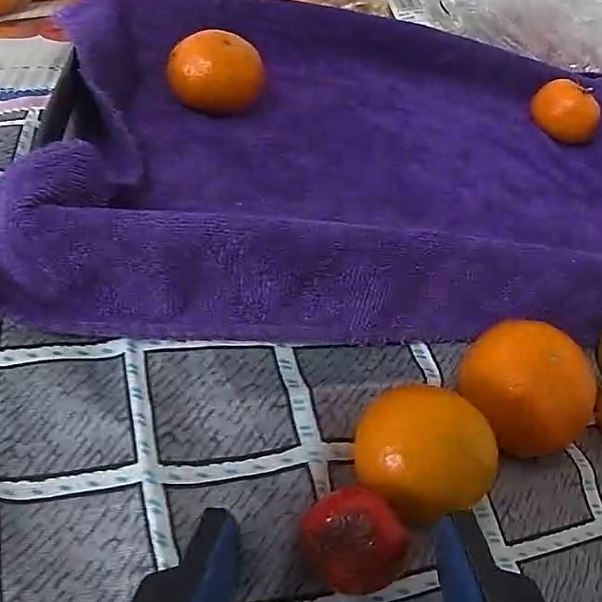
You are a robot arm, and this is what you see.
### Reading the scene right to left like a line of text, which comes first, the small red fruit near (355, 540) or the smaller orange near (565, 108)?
the smaller orange

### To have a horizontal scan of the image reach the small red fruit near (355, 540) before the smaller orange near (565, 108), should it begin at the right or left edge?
left

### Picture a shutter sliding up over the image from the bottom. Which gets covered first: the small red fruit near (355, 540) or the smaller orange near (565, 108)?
the small red fruit

